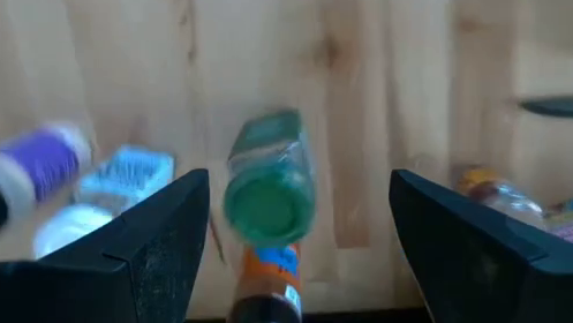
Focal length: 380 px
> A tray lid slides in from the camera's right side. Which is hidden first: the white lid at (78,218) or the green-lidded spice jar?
The green-lidded spice jar
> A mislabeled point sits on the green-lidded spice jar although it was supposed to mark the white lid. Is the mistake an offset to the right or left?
Right
